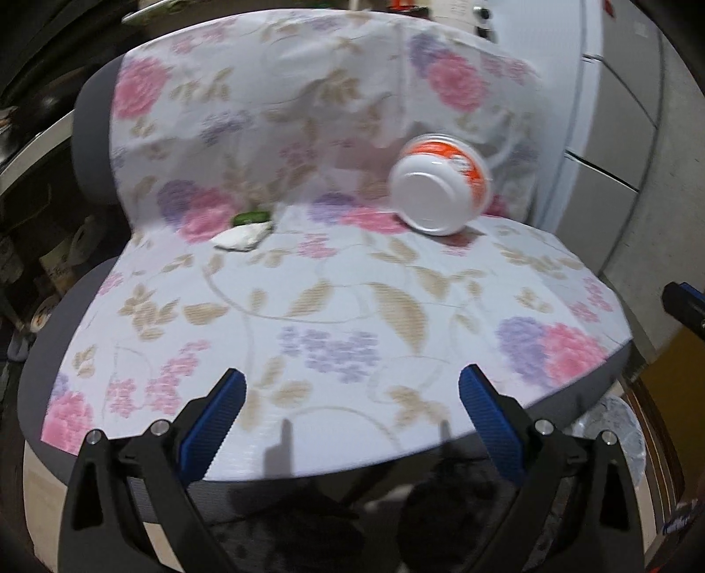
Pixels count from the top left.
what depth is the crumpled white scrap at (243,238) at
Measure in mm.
314
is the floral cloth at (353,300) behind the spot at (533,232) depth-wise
No
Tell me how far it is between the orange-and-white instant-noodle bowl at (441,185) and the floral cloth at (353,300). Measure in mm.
173
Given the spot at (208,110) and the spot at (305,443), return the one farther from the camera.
spot at (208,110)
